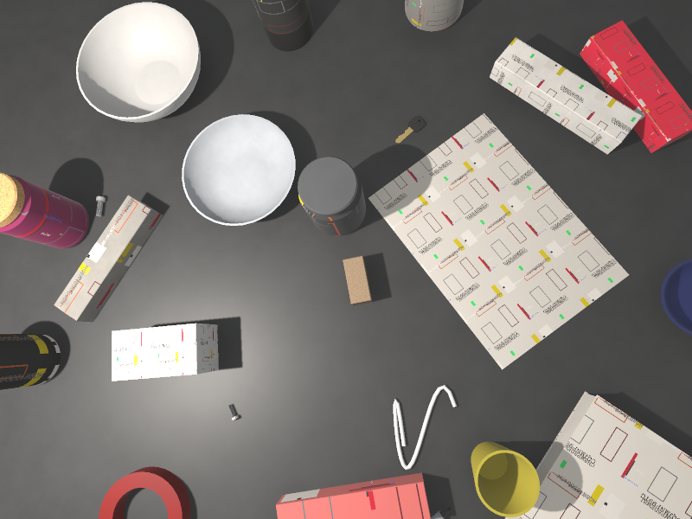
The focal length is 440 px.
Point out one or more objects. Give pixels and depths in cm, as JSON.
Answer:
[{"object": "box", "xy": [564, 96], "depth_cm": 59.1}, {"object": "bowl", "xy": [139, 62], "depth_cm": 71.1}, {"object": "jar", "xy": [332, 195], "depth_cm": 52.7}]

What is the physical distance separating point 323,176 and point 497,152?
268mm

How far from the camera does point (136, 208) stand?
63.5 cm

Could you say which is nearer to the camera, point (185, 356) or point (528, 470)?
point (528, 470)

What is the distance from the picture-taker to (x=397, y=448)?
0.57 meters

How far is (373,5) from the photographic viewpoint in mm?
690

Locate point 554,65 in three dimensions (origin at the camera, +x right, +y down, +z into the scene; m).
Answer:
(0.286, -0.266, 0.600)

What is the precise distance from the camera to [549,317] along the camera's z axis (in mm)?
581

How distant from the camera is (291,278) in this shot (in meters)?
0.63

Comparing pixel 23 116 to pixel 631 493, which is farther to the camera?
pixel 23 116

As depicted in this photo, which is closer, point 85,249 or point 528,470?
point 528,470

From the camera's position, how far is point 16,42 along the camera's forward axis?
75.1cm

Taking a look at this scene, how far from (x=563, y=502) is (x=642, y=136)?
48.7cm

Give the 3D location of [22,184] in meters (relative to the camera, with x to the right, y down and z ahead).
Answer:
(-0.417, -0.096, 0.565)

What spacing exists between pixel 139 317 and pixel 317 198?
331 millimetres

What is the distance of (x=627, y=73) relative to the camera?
588 millimetres

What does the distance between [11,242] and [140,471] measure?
0.41 m

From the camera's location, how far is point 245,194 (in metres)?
0.65
